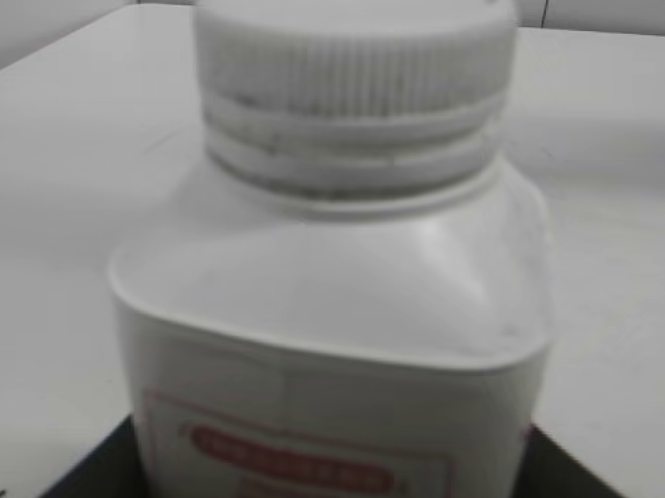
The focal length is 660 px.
Query: How far away does the point at (574, 8) sit from the point where this was shot (centimeters)? Roughly is fine.
Result: 63
Query: Check whether the distance from the camera to the point at (660, 449) exceeds 10cm. True or false?
Result: True.
Query: Tell me the distance from the viewpoint to the point at (619, 398). In centimeters, please. Roughly is fine.
Result: 22
Query: How distant is the point at (72, 309) from the point at (660, 449) (centimeters)? Roughly is fine.
Result: 20
Query: i need the depth for the point at (46, 267)
In centimeters, please. Roughly is fine.
Result: 27
Query: How far is the point at (660, 390) from me, looking through this camera (centimeters)? Roughly is fine.
Result: 23
